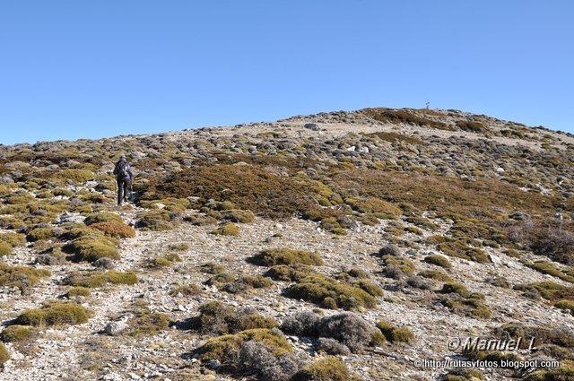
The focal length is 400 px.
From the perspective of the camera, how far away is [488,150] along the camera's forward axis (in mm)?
66812

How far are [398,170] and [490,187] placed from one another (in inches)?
411

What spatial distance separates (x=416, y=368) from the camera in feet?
34.7

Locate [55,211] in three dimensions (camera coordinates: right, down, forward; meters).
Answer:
(-14.12, 1.26, 24.16)

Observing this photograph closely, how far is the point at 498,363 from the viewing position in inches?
435

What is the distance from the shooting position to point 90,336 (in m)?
10.7

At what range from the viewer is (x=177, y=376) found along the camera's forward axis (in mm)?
9094

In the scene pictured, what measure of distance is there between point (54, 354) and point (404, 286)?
509 inches

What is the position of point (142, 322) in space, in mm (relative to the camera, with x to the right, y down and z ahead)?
(-4266, 3883, 11680)

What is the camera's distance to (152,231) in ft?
71.5

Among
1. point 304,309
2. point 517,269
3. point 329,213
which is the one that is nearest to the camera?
point 304,309

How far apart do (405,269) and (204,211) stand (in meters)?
13.6

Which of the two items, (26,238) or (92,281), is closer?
(92,281)

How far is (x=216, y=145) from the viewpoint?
173ft

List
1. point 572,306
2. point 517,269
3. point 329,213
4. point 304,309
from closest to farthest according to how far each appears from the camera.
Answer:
point 304,309, point 572,306, point 517,269, point 329,213

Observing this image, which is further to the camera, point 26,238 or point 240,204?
point 240,204

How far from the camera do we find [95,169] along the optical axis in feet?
119

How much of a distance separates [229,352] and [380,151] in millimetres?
50440

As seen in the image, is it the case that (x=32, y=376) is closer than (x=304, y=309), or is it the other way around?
(x=32, y=376)

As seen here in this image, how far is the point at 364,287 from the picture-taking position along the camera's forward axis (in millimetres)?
16016

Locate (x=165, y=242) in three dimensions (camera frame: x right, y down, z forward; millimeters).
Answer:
(-6134, 2626, 20016)

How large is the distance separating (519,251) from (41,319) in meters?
26.2

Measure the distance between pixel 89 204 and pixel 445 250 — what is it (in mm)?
22594
